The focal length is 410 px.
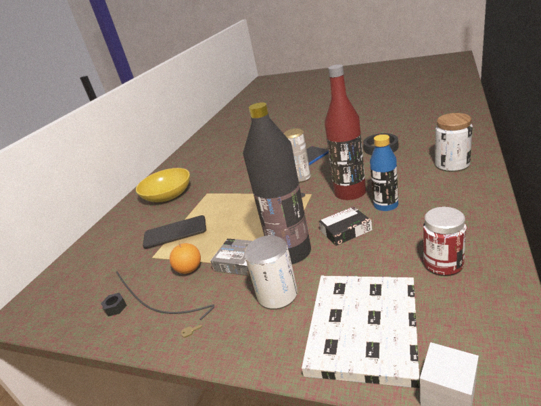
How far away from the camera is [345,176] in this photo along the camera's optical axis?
0.924 m

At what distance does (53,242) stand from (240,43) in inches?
52.92

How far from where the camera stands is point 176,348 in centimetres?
67.8

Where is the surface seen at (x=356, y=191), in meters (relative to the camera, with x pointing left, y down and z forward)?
(-0.199, -0.026, 0.945)

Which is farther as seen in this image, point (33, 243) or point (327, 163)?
point (327, 163)

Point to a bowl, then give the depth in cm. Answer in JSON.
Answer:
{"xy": [163, 185], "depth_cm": 120.8}

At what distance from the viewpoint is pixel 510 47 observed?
1131 millimetres

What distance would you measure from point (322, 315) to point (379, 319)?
0.291ft

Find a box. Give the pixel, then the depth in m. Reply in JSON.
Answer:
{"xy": [364, 331], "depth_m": 0.606}

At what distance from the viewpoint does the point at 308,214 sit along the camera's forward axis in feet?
3.077

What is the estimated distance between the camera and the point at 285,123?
1.468 metres

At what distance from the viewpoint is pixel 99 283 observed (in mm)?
875

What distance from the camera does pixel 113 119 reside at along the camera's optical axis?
1.174 m

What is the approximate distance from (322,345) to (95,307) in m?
0.475

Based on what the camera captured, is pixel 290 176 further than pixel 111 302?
No

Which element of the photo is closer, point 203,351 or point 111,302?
point 203,351

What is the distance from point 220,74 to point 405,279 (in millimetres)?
1364

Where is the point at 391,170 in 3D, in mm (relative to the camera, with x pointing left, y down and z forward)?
(-249, -68, 839)

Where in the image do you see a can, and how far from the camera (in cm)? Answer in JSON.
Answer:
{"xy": [299, 153], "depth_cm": 102.9}

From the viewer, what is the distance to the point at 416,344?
570 mm
